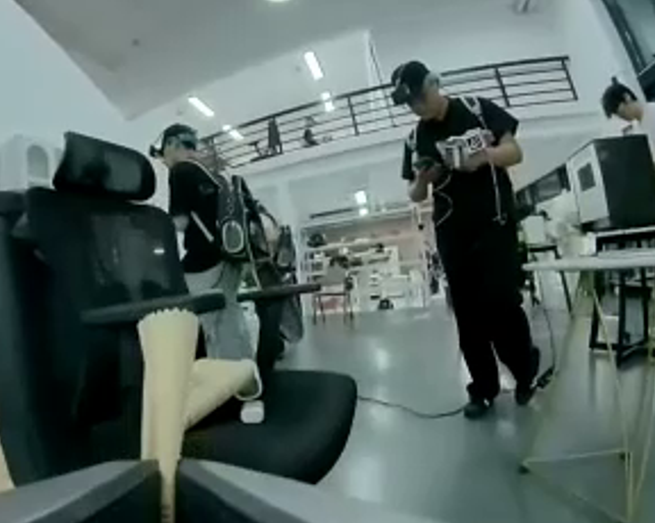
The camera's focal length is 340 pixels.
Looking at the thin tan paper-wrapped toothbrush located at (162, 408) and the surface at (57, 112), the camera sits closer to the thin tan paper-wrapped toothbrush located at (162, 408).
The camera is separated from the surface at (467, 98) by 162.2 centimetres.
In camera coordinates, the surface at (17, 401) has a depth of 51.3 centimetres.
A string stretched from the surface at (299, 158) to the thin tan paper-wrapped toothbrush located at (162, 408) would measure 585.1 centimetres.
In this image, the depth of the surface at (46, 517) is roughly 4.2 centimetres.
